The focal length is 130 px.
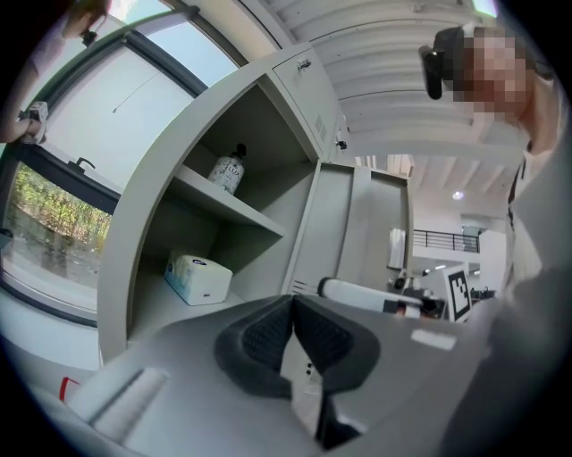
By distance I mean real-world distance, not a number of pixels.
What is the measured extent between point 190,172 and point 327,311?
216mm

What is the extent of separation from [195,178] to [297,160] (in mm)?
305

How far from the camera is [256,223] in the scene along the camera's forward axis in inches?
10.94

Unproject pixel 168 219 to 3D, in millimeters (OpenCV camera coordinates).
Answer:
(-417, -34, 383)

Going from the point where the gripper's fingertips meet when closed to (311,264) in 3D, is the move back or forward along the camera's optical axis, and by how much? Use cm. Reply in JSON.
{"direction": "forward", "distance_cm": 16.7}

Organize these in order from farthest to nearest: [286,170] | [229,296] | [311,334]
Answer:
1. [286,170]
2. [229,296]
3. [311,334]

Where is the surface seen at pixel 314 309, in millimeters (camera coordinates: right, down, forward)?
(18, 54, 82)

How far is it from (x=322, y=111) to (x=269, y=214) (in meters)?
0.368

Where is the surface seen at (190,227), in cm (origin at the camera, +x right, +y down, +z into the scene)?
(-36.6, -0.6, 44.8)

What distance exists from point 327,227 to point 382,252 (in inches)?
5.18

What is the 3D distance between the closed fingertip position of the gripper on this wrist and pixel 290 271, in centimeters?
16.6

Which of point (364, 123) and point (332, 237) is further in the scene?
point (364, 123)

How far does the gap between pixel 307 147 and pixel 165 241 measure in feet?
1.793

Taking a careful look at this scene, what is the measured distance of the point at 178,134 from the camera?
9.2cm

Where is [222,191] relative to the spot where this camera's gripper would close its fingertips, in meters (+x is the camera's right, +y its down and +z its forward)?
(-0.111, -0.112, 0.086)

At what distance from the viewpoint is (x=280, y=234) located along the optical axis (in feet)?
1.054

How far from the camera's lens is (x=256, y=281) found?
32.8 centimetres

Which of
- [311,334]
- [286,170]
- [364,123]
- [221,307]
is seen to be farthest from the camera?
[364,123]

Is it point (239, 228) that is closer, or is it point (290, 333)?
point (290, 333)

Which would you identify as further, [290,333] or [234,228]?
[234,228]

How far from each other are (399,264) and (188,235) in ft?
2.116

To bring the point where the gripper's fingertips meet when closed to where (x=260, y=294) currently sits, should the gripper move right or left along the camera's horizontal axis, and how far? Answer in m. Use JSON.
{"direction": "left", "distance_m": 0.074}

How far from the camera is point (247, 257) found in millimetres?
378

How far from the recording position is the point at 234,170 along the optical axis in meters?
0.277

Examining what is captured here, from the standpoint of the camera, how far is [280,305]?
0.087 m

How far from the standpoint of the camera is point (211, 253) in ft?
1.641

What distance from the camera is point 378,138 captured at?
1.257m
